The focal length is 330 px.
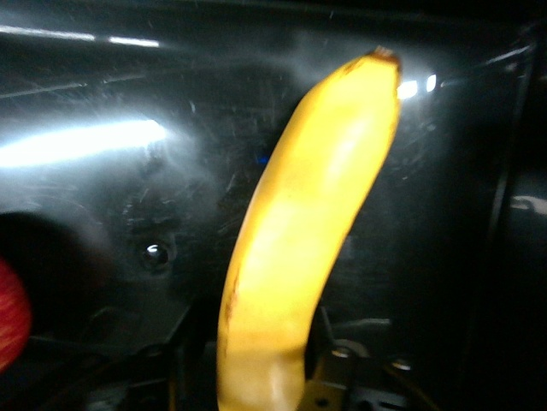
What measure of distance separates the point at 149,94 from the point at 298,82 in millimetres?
62

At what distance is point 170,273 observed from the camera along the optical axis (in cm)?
15.1

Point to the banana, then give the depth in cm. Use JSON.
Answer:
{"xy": [298, 248], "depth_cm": 11.5}

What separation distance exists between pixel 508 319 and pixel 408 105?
0.10 m

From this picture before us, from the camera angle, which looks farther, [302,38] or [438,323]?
[438,323]

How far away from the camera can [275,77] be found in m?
0.14

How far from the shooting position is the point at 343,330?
157mm

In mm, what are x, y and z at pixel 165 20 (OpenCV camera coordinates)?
(-44, -76, 131)

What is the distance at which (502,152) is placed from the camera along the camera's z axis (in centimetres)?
14.0

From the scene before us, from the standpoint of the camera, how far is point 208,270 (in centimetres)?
15.1

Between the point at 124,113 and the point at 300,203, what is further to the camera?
the point at 124,113

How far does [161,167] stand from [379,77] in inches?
3.69

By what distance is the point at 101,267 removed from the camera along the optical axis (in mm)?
151

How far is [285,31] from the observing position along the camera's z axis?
0.13 meters

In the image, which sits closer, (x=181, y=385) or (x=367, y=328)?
(x=181, y=385)

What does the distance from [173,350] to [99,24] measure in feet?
0.43

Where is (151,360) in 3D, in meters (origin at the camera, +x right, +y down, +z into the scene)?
(-0.042, 0.051, 0.110)

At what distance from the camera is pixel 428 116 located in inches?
5.44
